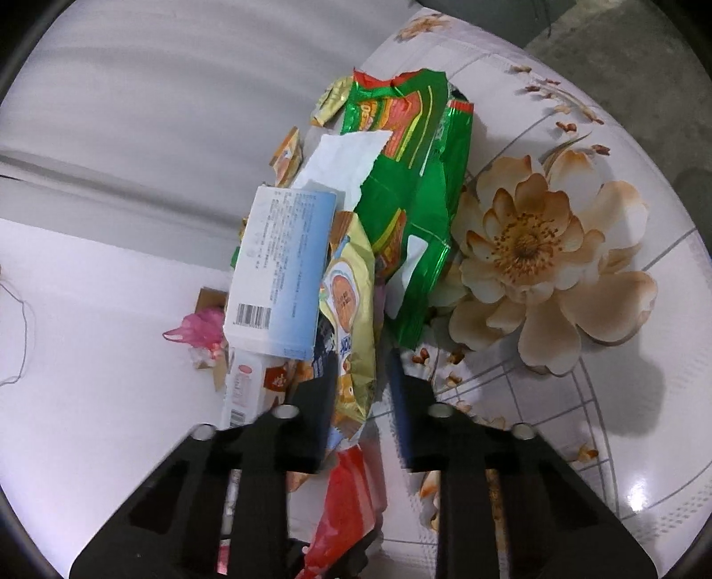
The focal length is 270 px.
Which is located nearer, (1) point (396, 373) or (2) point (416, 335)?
(1) point (396, 373)

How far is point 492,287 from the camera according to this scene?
4.95 inches

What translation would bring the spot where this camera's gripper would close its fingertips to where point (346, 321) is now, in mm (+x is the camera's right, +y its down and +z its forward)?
(-10, -21, 18)

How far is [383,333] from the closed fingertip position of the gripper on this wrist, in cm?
5.0

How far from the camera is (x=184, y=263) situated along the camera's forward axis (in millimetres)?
1074

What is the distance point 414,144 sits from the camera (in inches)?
6.91

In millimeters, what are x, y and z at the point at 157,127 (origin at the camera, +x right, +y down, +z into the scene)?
(-792, -636, 675)

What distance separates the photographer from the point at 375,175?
0.208 meters

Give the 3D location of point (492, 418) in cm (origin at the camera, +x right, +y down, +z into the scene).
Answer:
(6.2, 6.0, 11.2)

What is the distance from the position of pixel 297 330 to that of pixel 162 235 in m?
1.266

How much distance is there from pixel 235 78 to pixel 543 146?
1.002m

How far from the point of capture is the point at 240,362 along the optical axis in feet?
0.735

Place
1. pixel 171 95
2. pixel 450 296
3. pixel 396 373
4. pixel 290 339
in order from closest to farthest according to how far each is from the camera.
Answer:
pixel 396 373 → pixel 450 296 → pixel 290 339 → pixel 171 95

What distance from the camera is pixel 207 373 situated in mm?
1403

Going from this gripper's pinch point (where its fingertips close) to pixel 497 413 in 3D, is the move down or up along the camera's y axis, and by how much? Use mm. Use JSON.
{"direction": "down", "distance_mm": 21}

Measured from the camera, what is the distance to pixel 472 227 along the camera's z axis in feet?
0.459

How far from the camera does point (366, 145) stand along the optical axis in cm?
22.2

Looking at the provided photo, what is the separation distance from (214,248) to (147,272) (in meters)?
0.380

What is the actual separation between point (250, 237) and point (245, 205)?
1106 mm

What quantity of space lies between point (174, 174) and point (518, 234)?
1260mm

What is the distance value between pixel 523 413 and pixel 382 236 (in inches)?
5.71

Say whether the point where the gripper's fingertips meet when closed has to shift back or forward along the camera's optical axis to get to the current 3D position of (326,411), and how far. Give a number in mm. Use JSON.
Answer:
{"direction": "back", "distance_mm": 46}

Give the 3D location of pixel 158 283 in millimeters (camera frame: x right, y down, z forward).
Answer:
(-1043, -52, 1103)

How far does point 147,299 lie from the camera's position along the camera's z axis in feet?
3.817

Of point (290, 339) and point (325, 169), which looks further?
point (325, 169)

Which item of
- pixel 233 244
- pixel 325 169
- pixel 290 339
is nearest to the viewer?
pixel 290 339

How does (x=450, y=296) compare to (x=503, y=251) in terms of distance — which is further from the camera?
(x=450, y=296)
